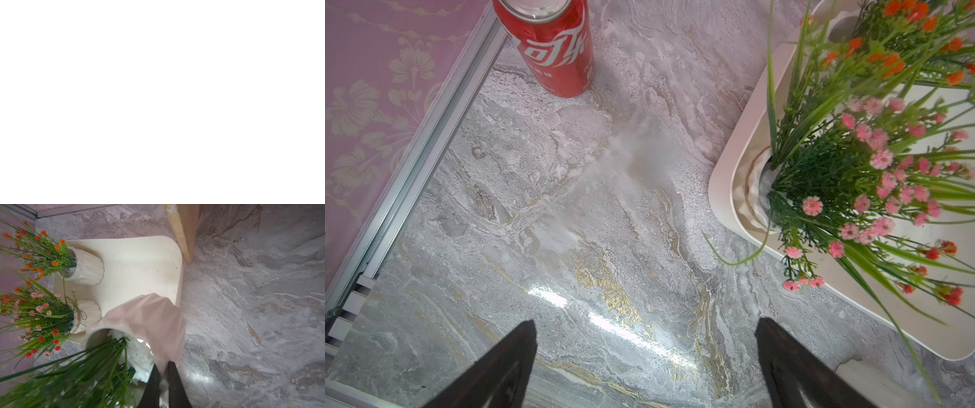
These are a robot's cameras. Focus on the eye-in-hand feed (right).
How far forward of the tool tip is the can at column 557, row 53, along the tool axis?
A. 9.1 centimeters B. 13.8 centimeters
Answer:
B
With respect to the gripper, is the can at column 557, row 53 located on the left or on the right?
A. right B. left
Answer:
B
